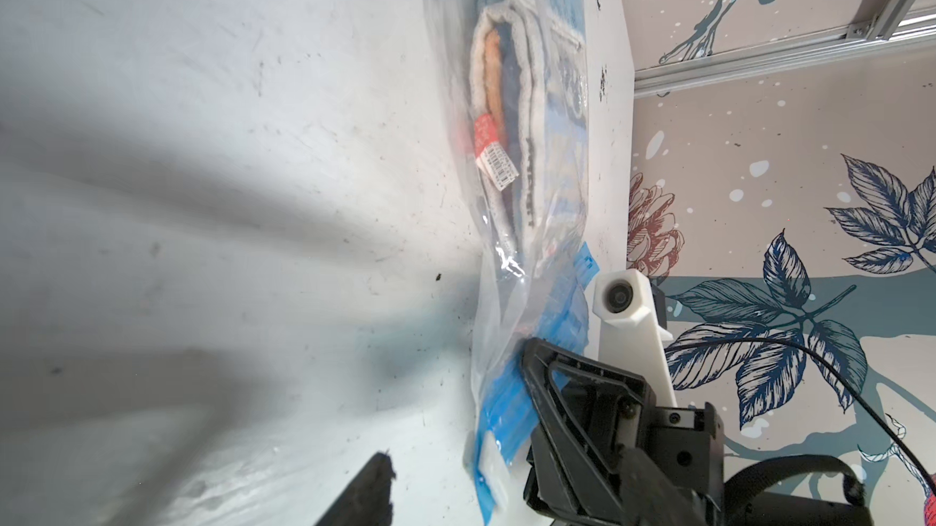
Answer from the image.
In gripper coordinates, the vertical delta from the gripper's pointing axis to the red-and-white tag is 5 centimetres up.
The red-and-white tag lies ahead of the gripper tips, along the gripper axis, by 11 centimetres.
